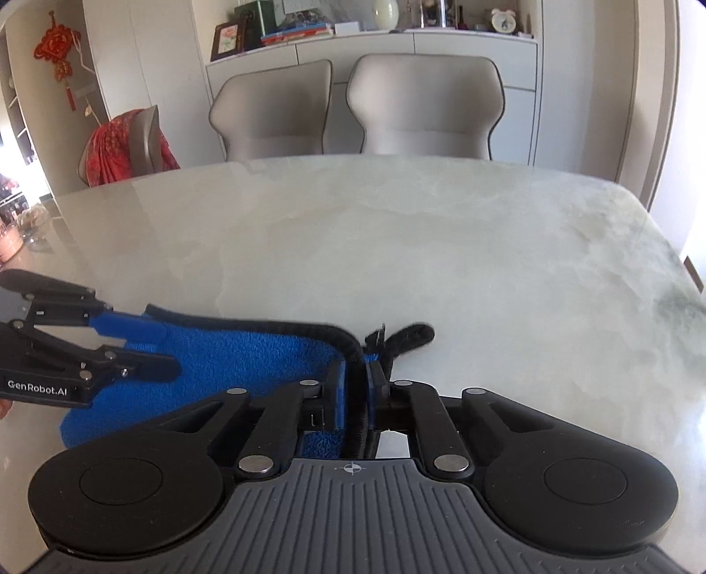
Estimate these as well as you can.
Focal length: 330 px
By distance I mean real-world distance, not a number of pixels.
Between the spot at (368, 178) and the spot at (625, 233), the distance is 33.6 cm.
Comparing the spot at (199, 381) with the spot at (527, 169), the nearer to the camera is the spot at (199, 381).
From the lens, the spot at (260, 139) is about 105.6 cm away.
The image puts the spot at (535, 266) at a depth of 26.4 cm.
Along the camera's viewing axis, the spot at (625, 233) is 29.0 cm out.
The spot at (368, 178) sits 41.5 cm from the camera.
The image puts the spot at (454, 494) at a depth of 4.8 cm.
